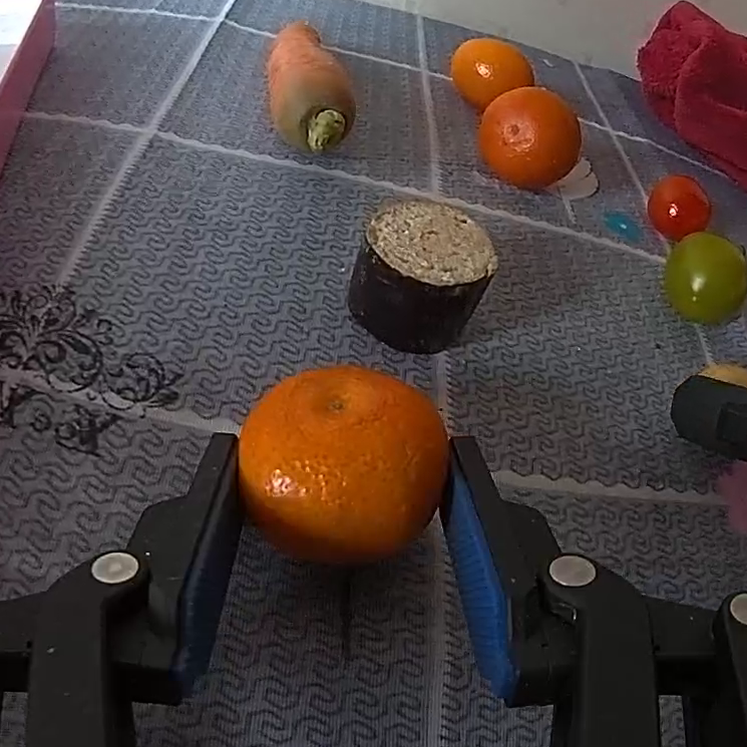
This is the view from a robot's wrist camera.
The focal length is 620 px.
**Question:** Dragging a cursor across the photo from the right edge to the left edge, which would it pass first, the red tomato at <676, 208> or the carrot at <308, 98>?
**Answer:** the red tomato

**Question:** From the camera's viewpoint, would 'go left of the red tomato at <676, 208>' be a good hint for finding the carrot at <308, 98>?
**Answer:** yes

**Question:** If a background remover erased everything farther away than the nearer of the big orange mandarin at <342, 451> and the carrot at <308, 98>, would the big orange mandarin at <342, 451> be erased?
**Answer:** no

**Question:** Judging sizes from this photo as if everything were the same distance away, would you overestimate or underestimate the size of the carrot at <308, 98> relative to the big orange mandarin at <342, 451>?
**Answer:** underestimate

